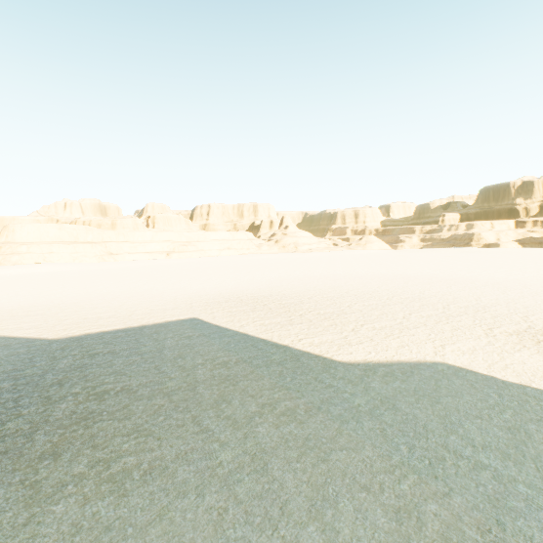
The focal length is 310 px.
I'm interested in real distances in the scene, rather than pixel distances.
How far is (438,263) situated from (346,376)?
154 ft

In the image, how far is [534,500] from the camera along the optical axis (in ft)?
16.8

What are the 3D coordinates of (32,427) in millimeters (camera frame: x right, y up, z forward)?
(-5463, -3560, 7030)

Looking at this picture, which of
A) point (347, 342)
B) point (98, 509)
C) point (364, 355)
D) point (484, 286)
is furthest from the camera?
point (484, 286)

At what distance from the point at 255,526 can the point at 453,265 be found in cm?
4890

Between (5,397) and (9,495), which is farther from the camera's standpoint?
(5,397)

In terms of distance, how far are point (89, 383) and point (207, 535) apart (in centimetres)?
662

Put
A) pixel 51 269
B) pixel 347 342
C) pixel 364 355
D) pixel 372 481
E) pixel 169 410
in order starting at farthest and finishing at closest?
1. pixel 51 269
2. pixel 347 342
3. pixel 364 355
4. pixel 169 410
5. pixel 372 481

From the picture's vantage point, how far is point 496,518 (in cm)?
479

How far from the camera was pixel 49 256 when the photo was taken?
214ft

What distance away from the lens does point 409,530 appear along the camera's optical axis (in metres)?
4.58

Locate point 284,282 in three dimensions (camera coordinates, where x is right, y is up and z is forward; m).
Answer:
(1.25, -1.11, 31.15)

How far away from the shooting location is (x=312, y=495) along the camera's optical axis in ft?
16.9

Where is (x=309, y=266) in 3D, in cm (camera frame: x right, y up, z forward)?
(598, 87, 5089)

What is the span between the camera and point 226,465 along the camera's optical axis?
5.83 m

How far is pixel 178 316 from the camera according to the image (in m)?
17.5

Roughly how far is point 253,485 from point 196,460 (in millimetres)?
1254

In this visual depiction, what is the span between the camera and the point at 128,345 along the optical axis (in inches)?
501

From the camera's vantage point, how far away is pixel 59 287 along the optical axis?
3165 centimetres

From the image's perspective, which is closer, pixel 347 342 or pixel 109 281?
pixel 347 342

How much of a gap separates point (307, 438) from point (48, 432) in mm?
5678

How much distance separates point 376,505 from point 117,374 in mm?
8114
